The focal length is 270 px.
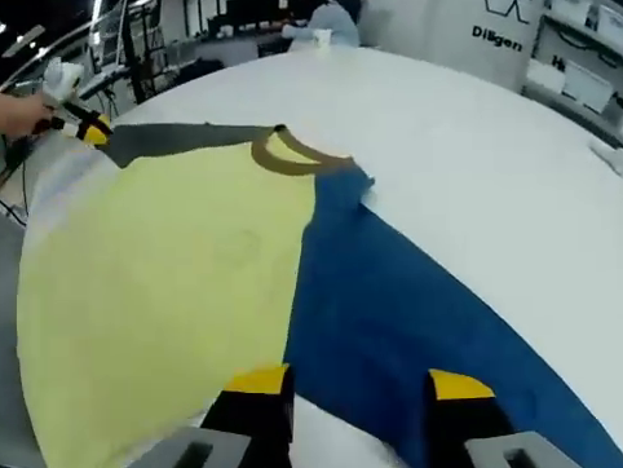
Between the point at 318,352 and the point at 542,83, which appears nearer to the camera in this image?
the point at 318,352

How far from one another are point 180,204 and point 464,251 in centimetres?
27.0

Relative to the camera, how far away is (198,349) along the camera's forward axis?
157 millimetres

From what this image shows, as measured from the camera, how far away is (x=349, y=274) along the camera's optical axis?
0.185 metres

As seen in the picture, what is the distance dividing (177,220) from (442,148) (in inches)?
12.56

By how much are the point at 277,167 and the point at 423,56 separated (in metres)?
2.416

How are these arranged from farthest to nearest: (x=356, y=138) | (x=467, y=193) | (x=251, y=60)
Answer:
(x=251, y=60) → (x=356, y=138) → (x=467, y=193)

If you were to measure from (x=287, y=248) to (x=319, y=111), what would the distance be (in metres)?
0.274

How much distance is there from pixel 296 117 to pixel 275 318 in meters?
0.312

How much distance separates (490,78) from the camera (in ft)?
5.614

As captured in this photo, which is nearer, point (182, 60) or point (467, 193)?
point (467, 193)

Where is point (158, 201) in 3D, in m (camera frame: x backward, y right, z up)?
(-0.268, -0.171, 0.037)

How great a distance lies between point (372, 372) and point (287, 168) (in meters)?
0.210

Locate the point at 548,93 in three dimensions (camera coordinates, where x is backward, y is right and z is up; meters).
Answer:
(-1.062, 1.435, 0.931)

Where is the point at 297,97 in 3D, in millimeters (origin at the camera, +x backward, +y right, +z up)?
(-451, -31, 245)

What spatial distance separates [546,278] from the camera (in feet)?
0.551

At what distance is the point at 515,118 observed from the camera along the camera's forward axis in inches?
16.64

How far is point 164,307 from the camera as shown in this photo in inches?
7.06

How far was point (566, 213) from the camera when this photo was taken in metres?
0.221

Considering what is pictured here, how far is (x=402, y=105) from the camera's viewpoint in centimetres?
41.6

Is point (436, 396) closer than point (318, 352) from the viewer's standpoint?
Yes

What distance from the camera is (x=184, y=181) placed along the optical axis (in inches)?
11.29

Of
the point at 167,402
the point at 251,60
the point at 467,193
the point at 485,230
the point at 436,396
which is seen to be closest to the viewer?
the point at 436,396
